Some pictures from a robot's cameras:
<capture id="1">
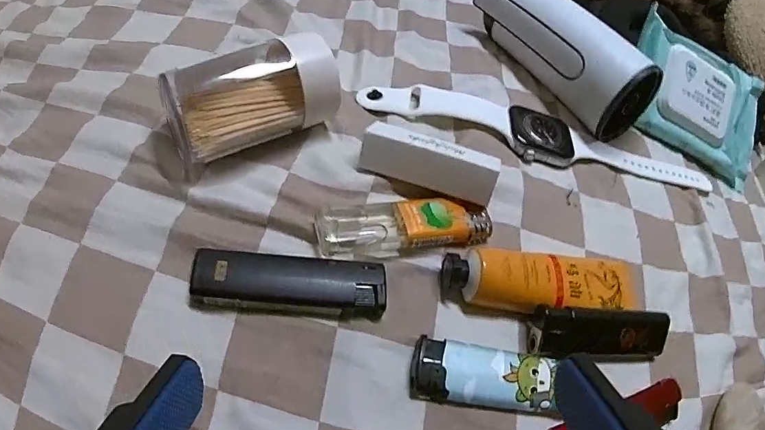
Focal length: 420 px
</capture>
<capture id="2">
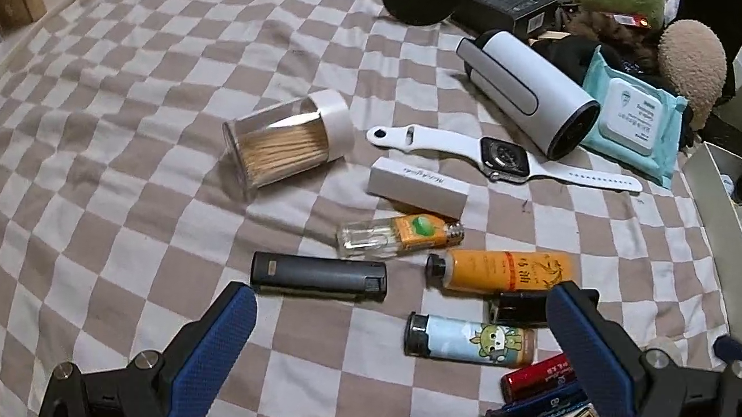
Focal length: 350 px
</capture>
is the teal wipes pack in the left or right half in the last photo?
right
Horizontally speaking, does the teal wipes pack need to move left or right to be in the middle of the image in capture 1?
left
